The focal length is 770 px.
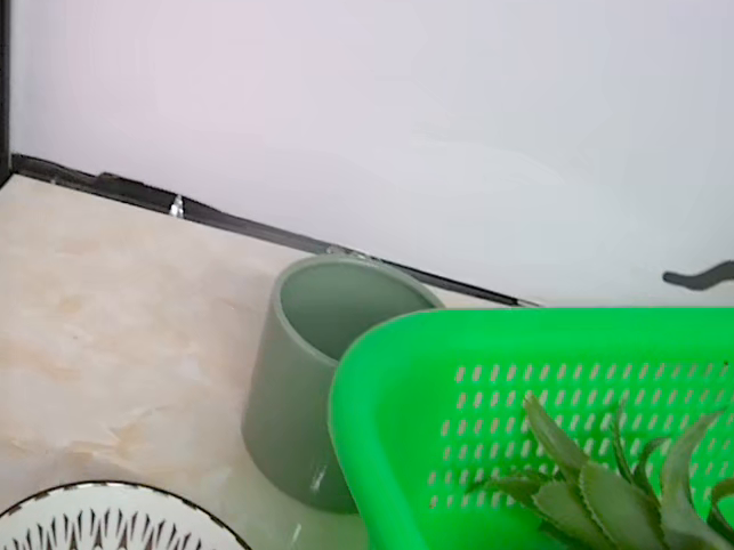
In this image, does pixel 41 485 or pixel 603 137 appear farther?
pixel 603 137

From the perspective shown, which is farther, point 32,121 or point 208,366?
point 32,121

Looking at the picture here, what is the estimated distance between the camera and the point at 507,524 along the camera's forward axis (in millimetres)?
367

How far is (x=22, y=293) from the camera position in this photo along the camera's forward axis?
1.318 feet

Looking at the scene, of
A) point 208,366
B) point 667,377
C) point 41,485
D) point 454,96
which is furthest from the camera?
point 454,96

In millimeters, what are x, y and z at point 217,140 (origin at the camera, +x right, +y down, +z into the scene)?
(-101, -87, 525)

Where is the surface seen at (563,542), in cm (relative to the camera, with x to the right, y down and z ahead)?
(7.3, 10.3, 36.7)

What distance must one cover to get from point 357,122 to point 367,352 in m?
0.247

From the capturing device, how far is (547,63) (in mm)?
503

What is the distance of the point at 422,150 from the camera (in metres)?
0.529

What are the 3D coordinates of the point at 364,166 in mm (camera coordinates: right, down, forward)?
(-6, -68, 534)

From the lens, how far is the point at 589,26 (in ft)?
1.621

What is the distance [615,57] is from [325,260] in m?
0.225

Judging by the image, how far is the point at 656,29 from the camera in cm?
49.5

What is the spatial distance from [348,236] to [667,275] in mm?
189

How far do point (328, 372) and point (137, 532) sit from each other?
98mm

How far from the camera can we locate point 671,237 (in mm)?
557

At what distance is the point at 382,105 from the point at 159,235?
0.159 meters

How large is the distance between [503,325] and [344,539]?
0.108m

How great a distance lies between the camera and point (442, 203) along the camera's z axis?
547 millimetres

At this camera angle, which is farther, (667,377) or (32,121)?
(32,121)

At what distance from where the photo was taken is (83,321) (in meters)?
0.402

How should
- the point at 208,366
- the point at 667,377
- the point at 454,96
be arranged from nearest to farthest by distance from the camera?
the point at 667,377 < the point at 208,366 < the point at 454,96
